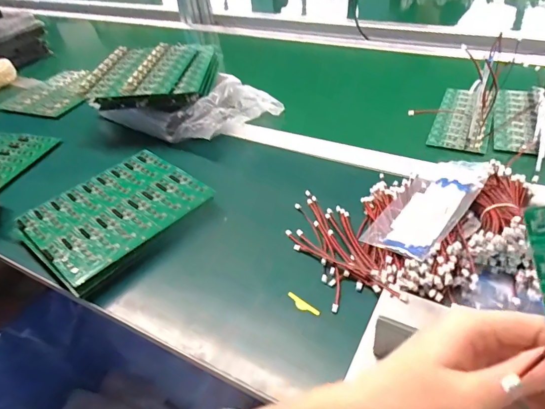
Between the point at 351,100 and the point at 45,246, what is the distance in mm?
1175

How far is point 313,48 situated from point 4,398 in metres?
1.179

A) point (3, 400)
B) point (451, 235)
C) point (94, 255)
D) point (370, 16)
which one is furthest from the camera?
point (370, 16)

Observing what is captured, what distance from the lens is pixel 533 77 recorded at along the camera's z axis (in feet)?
1.876

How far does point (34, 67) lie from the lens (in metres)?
1.035

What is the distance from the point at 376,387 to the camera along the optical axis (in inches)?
8.17

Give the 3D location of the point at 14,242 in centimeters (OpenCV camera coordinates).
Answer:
(-32.8, 4.8, 52.2)

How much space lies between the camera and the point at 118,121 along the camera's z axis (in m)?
0.698

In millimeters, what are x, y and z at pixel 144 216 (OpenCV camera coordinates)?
(-156, 14, 496)

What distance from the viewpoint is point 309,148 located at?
61.3 cm

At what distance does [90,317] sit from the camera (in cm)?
68.6

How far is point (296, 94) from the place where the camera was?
1371 mm

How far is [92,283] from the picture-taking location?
434mm

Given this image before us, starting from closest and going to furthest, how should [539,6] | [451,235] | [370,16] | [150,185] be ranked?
[451,235] → [150,185] → [539,6] → [370,16]

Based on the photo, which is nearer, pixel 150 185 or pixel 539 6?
pixel 150 185

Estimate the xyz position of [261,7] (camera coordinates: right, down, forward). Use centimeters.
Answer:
(-4.4, -84.6, 171.1)

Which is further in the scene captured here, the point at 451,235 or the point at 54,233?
the point at 54,233

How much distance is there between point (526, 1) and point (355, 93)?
1.864 ft

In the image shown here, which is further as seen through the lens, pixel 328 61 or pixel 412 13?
pixel 412 13

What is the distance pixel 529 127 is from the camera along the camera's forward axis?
59.1 cm

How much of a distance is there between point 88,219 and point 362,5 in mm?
1289

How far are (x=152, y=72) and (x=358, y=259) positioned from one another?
1.552ft

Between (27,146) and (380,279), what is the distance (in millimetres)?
617
